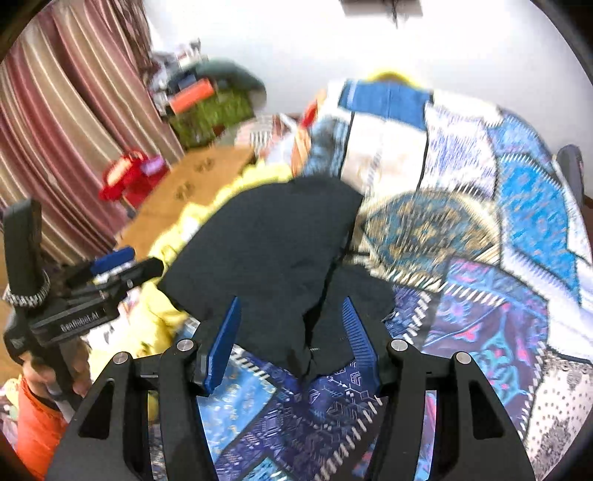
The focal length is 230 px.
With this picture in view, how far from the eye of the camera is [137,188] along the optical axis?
85.2 centimetres

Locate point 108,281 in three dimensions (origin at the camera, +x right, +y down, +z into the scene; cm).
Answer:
(-13.1, 2.6, 12.6)

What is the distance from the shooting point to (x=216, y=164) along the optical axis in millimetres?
714

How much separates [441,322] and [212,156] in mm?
824

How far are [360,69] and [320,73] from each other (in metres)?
0.25

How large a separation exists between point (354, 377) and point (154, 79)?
206.2cm

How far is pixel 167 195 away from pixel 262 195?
0.51 m

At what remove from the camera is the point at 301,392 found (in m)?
0.20

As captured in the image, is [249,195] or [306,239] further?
[249,195]

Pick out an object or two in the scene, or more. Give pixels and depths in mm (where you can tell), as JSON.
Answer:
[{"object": "striped curtain", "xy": [66, 122]}, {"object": "black garment", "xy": [274, 251], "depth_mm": 262}]

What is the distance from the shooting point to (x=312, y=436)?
5.99 inches

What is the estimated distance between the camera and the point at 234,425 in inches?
8.09

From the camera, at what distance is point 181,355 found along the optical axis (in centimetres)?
7.1

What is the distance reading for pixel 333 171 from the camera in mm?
448

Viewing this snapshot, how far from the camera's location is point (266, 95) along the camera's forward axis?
53.38 inches

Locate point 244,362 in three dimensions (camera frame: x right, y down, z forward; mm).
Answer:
(-59, 154, 269)

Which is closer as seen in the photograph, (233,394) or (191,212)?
(233,394)

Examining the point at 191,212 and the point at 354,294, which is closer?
the point at 354,294
